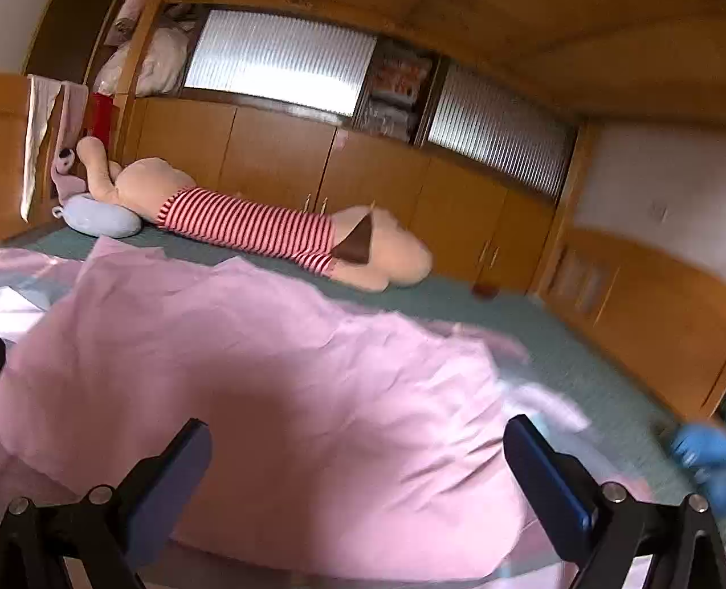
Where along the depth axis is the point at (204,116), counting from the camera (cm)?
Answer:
The depth is 107.0cm.
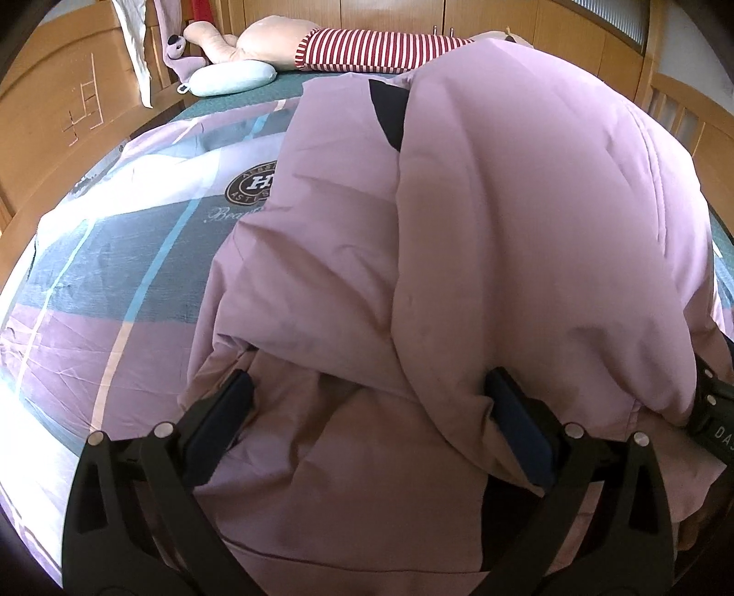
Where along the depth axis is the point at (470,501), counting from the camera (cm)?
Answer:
The depth is 7.6cm.
